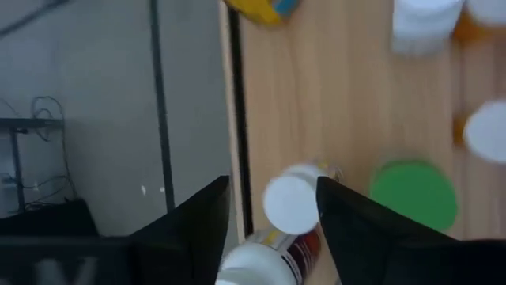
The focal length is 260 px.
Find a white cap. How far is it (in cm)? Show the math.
Position in the image: (485, 125)
Edges: (485, 104), (485, 159)
Size in the image = 159 - 104 = 55 px
Actual size: about 4.0 cm
Depth = focal length * actual size / size in the image = 260 * 4.0 / 55 = 18.9 cm
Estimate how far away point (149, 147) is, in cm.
154.8
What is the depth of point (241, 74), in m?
0.310
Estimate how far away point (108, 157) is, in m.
1.722
